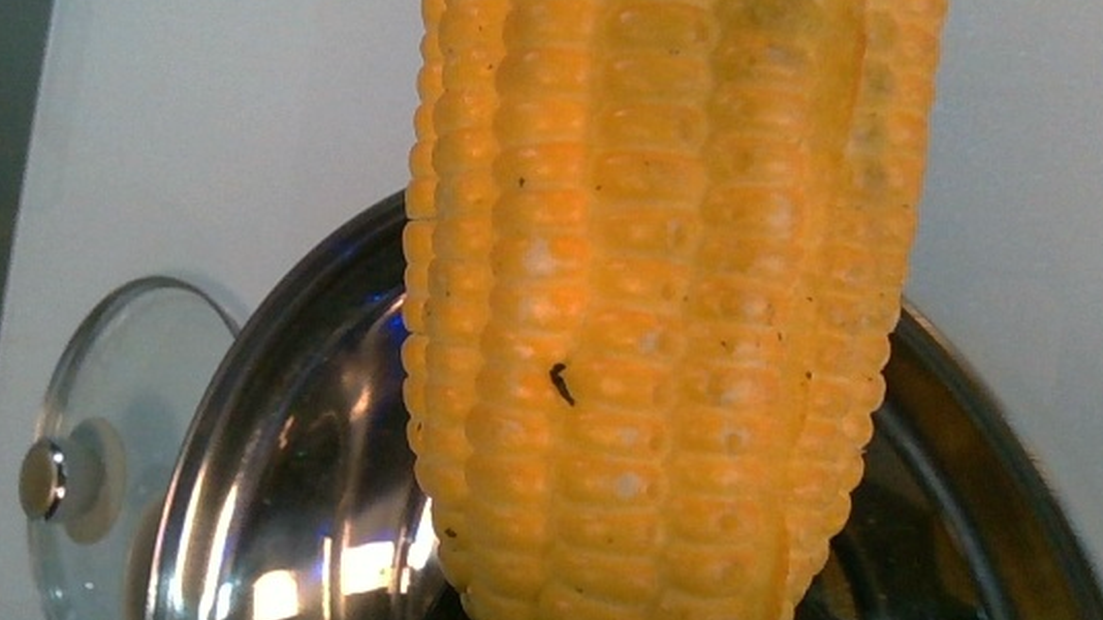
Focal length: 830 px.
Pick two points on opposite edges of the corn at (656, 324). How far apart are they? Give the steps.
True span ≈ 4.5 cm
Endpoints: (407, 295), (885, 351)
Apparent span = √((885 - 407)² + (351 - 295)²) = 481 px
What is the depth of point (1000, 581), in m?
0.129
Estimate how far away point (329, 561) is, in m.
0.246
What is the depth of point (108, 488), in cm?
43.8
